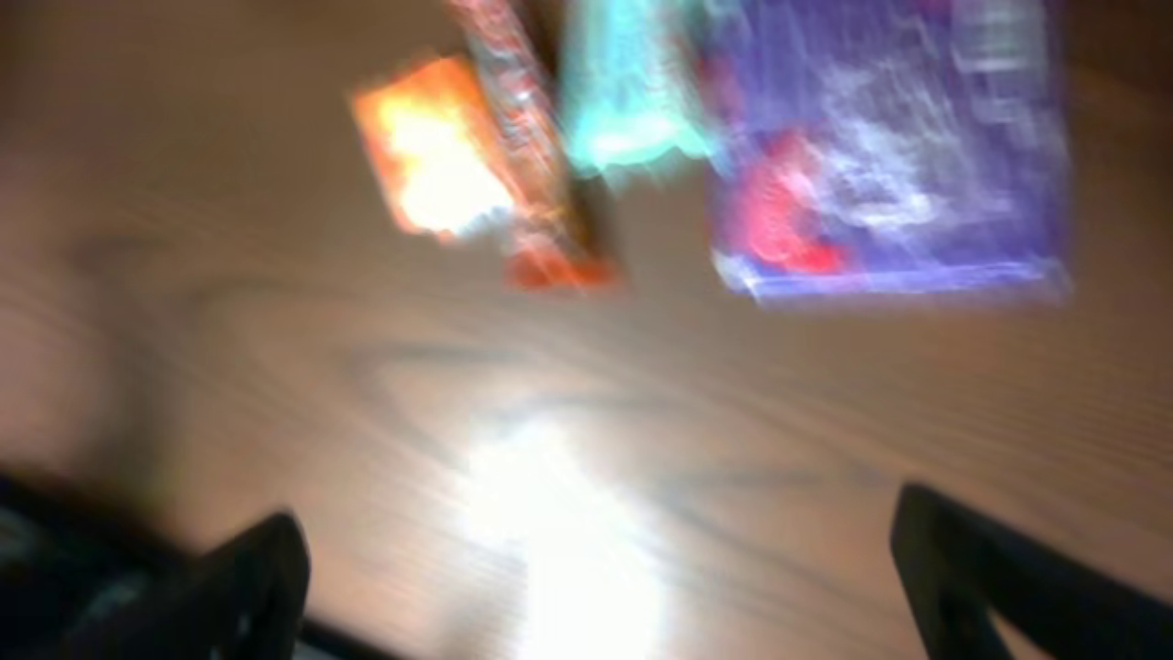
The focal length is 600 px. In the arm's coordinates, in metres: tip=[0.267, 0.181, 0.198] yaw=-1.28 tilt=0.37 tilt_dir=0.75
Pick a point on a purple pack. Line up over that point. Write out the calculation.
Purple pack: at (898, 154)
Going straight down, the gripper lands at: (652, 357)
Error right in the picture: about 0.090 m
Error up in the picture: about 0.086 m
Picture right, in the arm's axes = (cos(yaw), sin(yaw)) = (cos(-1.28), sin(-1.28)) = (0.287, -0.958)
Picture up, in the arm's axes = (-sin(yaw), cos(yaw)) = (0.958, 0.287)
Move = error right * picture right + error up * picture up = 0.090 * (0.287, -0.958) + 0.086 * (0.958, 0.287) = (0.108, -0.062) m
Target = tip + move = (0.267, 0.181) + (0.108, -0.062) = (0.375, 0.119) m
Length of the move = sqrt(0.108^2 + (-0.062)^2) = 0.125 m
Lined up before the move (within 0.02 m)? 0.125 >= 0.02, so no
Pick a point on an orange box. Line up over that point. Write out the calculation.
Orange box: at (431, 167)
Going straight down, the gripper lands at: (652, 357)
Error right in the picture: about -0.102 m
Error up in the picture: about 0.090 m
Picture right, in the arm's axes = (cos(yaw), sin(yaw)) = (cos(-1.28), sin(-1.28)) = (0.287, -0.958)
Picture up, in the arm's axes = (-sin(yaw), cos(yaw)) = (0.958, 0.287)
Move = error right * picture right + error up * picture up = -0.102 * (0.287, -0.958) + 0.090 * (0.958, 0.287) = (0.057, 0.124) m
Target = tip + move = (0.267, 0.181) + (0.057, 0.124) = (0.324, 0.305) m
Length of the move = sqrt(0.057^2 + 0.124^2) = 0.136 m
Lined up before the move (within 0.02 m)? 0.136 >= 0.02, so no
